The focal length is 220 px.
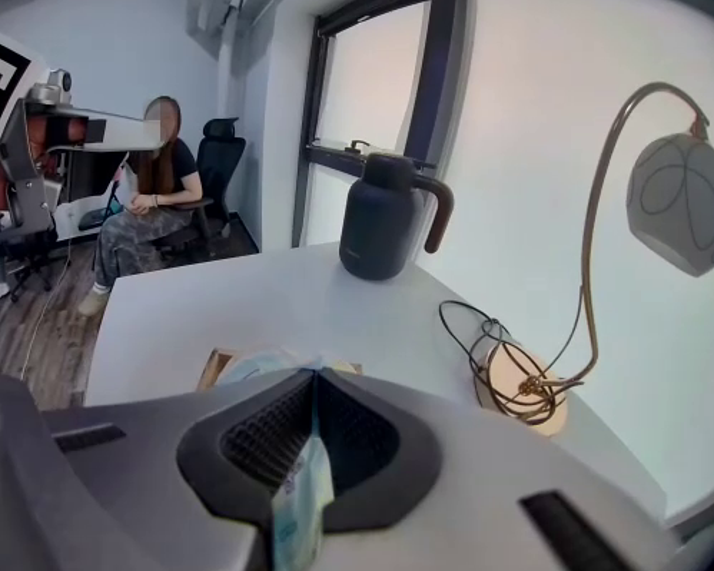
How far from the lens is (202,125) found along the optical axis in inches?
54.69

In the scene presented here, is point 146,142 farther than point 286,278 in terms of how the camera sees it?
Yes

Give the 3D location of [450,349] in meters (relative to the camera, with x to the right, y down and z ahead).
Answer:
(0.143, 0.099, 0.323)

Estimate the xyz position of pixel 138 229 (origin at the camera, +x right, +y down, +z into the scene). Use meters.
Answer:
(-1.098, -0.265, 0.730)

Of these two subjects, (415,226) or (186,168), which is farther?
(186,168)

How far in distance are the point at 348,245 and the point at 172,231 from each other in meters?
1.176

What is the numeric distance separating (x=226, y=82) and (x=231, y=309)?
6.344 ft

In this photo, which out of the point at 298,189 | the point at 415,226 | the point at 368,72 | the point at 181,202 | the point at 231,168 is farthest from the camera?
the point at 298,189

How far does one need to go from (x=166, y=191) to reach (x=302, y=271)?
1.077 m

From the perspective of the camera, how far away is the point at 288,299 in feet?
1.077

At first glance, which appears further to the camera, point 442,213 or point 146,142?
point 146,142

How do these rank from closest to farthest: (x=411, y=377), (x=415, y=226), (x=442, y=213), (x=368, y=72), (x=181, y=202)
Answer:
1. (x=411, y=377)
2. (x=442, y=213)
3. (x=415, y=226)
4. (x=368, y=72)
5. (x=181, y=202)

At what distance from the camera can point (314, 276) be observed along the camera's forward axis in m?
0.391

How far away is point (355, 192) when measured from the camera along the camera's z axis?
1.120ft

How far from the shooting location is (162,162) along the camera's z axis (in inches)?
28.13

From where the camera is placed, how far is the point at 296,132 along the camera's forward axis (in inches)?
45.46

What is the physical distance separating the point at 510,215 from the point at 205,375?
0.788 metres

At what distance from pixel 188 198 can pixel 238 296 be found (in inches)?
40.57

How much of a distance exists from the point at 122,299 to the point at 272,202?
130.6 centimetres

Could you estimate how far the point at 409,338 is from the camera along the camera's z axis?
12.79 inches

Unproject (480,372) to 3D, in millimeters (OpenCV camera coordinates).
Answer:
(172, 121, 280)

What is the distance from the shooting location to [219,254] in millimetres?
1598

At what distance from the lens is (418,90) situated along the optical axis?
23.06 inches
